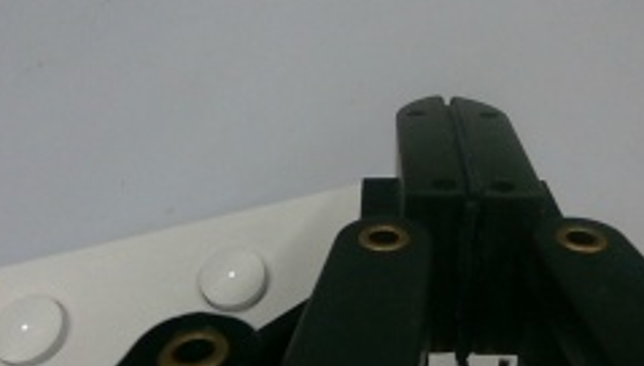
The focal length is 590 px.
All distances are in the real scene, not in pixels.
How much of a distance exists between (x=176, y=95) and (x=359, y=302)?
0.163 metres

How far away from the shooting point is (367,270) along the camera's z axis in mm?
69

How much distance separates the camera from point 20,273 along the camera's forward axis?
142mm

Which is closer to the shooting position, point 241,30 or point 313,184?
point 313,184

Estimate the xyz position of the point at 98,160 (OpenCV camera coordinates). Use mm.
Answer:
(-70, -7, 198)

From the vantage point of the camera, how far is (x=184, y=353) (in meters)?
0.063

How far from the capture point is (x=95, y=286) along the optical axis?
0.140m

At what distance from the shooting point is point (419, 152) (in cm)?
8.9

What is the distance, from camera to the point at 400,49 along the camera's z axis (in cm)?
21.8

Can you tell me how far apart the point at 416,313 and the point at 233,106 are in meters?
0.156

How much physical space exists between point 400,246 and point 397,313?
12mm

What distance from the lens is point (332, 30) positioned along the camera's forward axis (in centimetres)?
22.5

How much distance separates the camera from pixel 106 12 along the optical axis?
0.237 meters

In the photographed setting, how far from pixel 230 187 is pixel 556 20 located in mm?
143

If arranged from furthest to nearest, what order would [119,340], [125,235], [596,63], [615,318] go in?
1. [596,63]
2. [125,235]
3. [119,340]
4. [615,318]

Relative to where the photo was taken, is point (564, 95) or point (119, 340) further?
point (564, 95)

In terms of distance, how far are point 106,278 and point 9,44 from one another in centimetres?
13.2

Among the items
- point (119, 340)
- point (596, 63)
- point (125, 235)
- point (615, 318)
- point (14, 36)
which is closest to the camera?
point (615, 318)

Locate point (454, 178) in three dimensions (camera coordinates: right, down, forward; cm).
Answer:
(1.9, -0.1, 8.2)

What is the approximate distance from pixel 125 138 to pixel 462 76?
118 millimetres

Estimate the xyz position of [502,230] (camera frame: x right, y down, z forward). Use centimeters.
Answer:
(2.5, 0.7, 7.8)

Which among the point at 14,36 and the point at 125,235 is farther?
the point at 14,36

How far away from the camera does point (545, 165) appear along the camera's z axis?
0.610 ft
